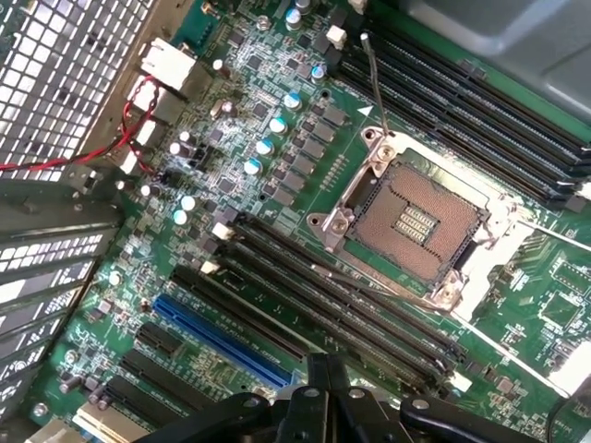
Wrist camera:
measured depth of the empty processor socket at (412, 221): 20.0 centimeters
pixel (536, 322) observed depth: 19.9 centimeters
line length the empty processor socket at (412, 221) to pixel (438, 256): 2.3 centimeters
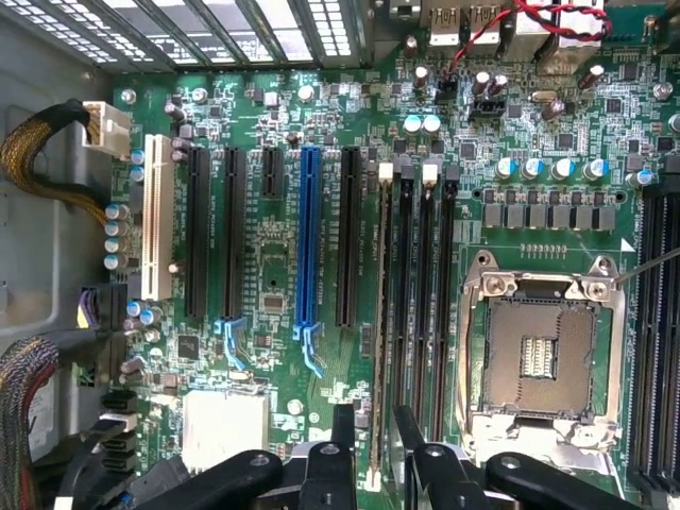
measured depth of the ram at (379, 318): 20.1 centimeters
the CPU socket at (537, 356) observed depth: 20.5 centimeters
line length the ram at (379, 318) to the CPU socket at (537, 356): 8.1 centimeters
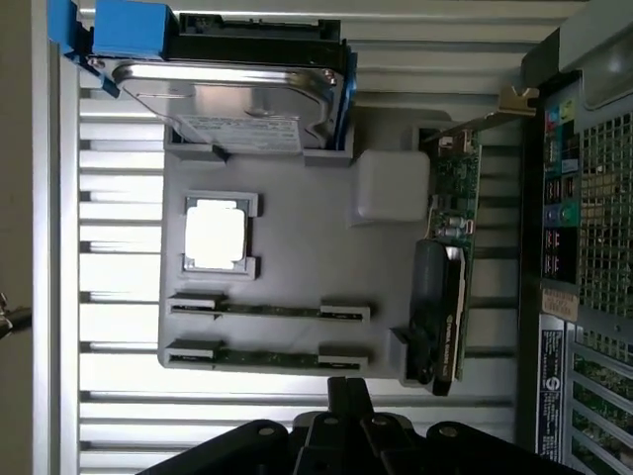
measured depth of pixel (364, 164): 16.1 centimeters
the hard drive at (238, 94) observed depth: 16.5 centimeters
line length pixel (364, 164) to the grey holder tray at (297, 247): 14.6 centimeters
